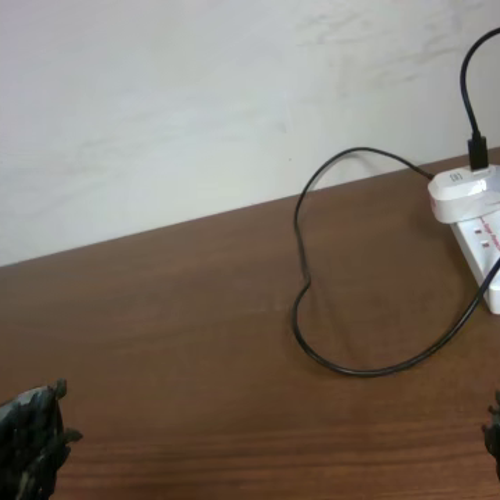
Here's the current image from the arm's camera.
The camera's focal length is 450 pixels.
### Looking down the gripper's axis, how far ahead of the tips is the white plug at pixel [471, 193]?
30 cm

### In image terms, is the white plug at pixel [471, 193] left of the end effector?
no

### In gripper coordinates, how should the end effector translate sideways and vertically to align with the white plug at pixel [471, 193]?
right by 16 cm, down by 5 cm

